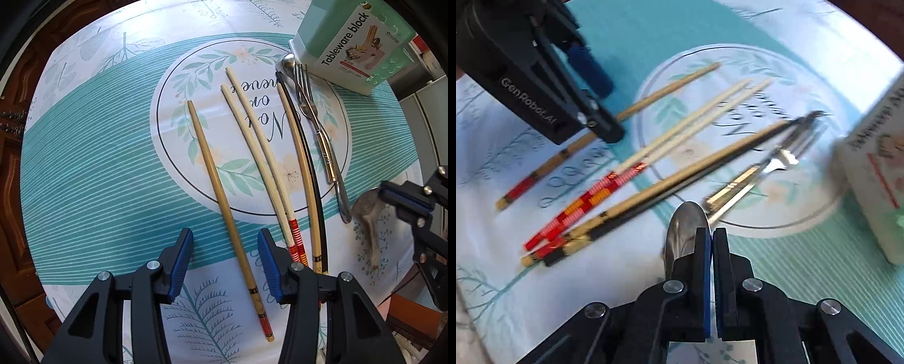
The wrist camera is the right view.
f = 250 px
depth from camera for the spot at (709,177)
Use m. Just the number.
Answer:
0.141
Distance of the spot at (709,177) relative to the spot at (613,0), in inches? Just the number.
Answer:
9.2
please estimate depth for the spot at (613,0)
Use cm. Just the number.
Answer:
21.9
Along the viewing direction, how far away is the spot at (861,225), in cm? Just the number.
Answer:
12.9
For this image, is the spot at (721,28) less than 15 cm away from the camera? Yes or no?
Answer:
No
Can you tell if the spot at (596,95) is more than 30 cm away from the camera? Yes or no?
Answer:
No
